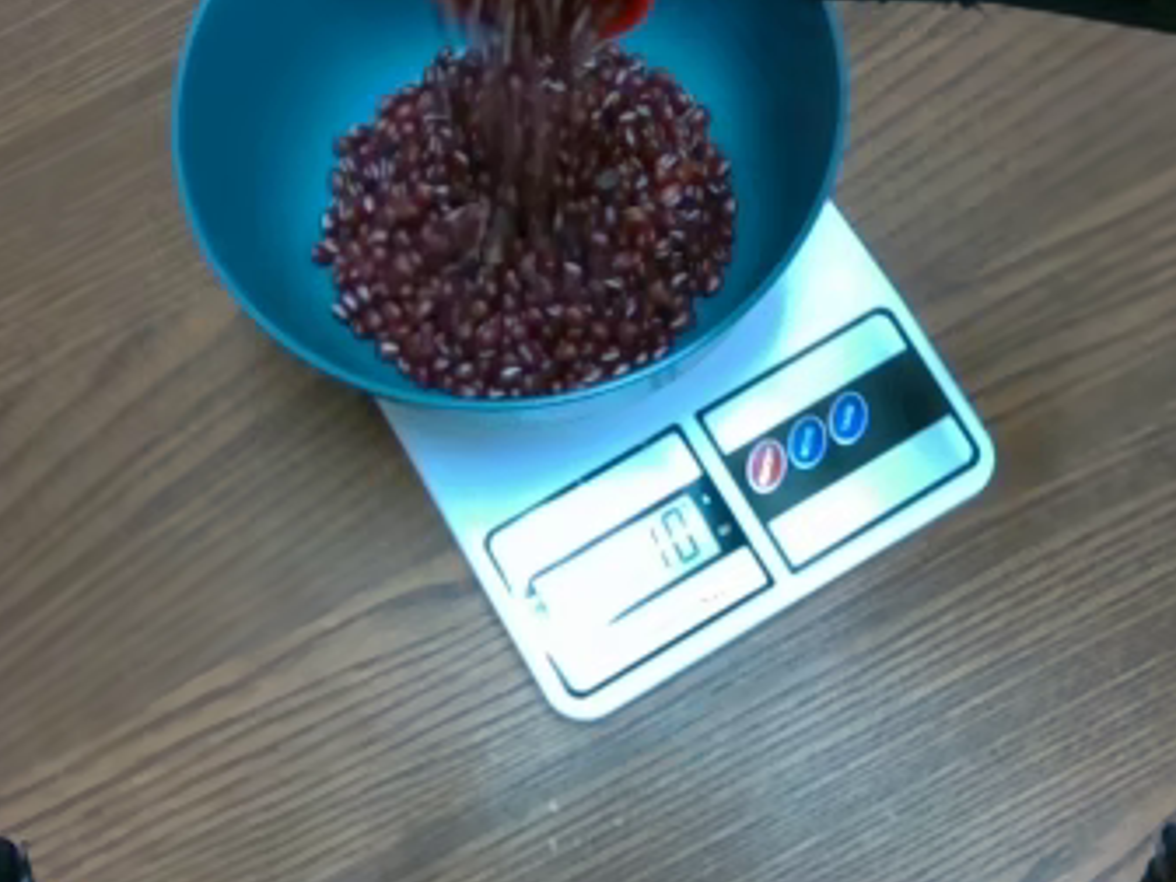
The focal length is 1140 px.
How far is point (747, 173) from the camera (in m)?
0.329
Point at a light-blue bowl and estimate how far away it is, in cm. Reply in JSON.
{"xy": [316, 33], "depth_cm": 32.3}
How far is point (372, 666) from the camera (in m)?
0.349
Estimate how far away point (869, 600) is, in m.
0.344
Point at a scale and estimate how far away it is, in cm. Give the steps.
Location: (656, 505)
Opposite edges: (474, 573), (913, 318)
Apparent size = sqrt((913 - 474)^2 + (573 - 318)^2) = 508 px
Real size: about 15.2 cm
Distance from the camera = focal length * real size / apparent size = 1140 * 15.2 / 508 = 34.1 cm
